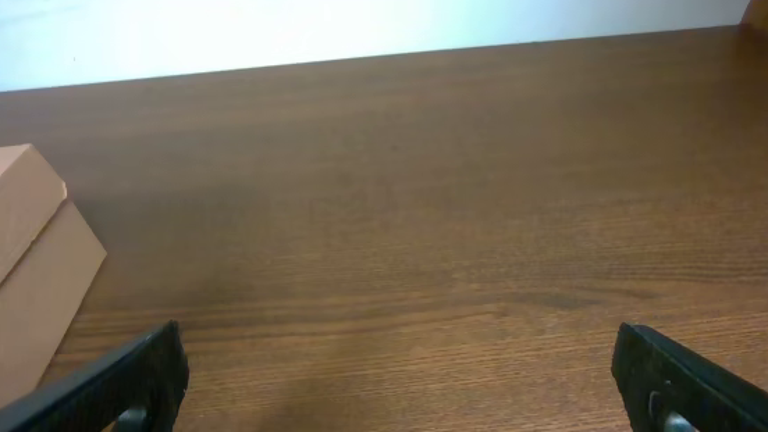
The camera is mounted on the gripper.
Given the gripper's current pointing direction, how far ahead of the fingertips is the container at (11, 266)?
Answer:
12.9 cm
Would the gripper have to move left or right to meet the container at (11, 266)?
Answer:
Left
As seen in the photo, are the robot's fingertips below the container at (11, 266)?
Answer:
Yes
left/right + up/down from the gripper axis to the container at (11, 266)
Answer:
Left 21.5 cm, then down 7.3 cm
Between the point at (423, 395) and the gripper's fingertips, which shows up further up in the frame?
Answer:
The gripper's fingertips
